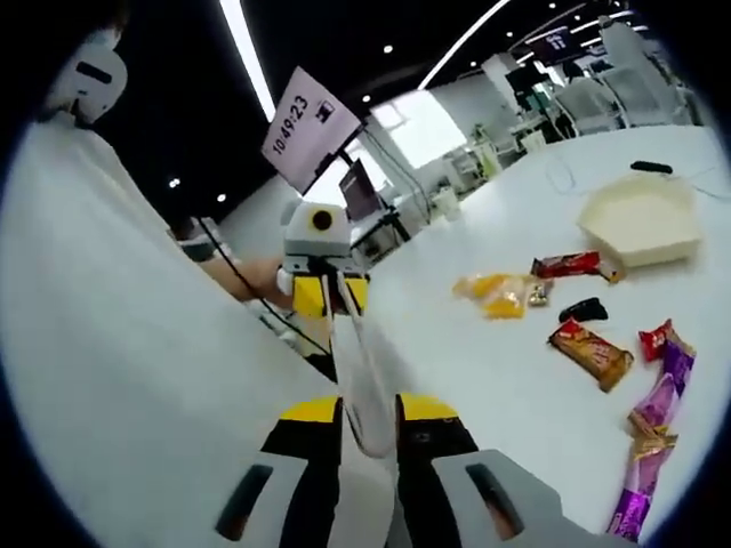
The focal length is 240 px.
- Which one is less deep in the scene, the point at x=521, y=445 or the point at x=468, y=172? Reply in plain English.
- In this photo, of the point at x=521, y=445 and the point at x=468, y=172, the one closer to the camera is the point at x=521, y=445.
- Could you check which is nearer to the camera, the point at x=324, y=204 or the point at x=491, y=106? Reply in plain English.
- Looking at the point at x=324, y=204 and the point at x=491, y=106, the camera sits closer to the point at x=324, y=204.
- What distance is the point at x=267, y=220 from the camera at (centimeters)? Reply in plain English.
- From the look of it, the point at x=267, y=220 is 408.2cm from the camera.
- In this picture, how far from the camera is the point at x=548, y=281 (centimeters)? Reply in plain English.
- From the lens, the point at x=548, y=281 is about 22.9cm away.
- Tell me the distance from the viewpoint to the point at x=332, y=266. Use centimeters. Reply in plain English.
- The point at x=332, y=266 appears at a camera distance of 26.5cm.
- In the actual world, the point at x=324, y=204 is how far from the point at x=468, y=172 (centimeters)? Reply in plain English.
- The distance from the point at x=324, y=204 to the point at x=468, y=172 is 453.0cm.
